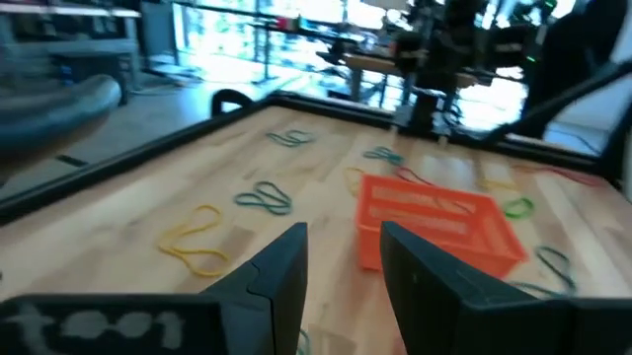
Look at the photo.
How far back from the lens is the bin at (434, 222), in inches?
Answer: The depth is 15.1in.
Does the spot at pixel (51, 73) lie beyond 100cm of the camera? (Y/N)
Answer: Y.
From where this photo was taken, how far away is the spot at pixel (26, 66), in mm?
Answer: It's about 2810mm away.
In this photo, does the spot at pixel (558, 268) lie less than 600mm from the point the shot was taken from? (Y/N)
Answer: Y.
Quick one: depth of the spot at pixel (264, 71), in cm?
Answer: It's 486.2cm away.
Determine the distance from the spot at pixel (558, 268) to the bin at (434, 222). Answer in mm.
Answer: About 142mm.
